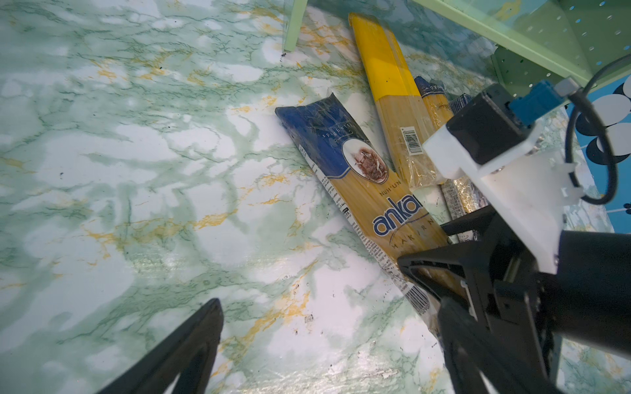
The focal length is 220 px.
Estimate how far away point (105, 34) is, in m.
0.21
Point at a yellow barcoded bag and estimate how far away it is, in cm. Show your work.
Location: (388, 218)
Endpoints: (351, 224), (403, 183)
Size in pixels = √((403 - 351)² + (224 - 183)²) = 66 px
Actual size ≈ 6.2 cm
Depth = focal length × actual size / size in pixels = 220 × 6.2 / 66 = 20.7 cm
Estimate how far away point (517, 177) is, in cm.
13.0
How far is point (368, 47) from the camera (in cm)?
31.5
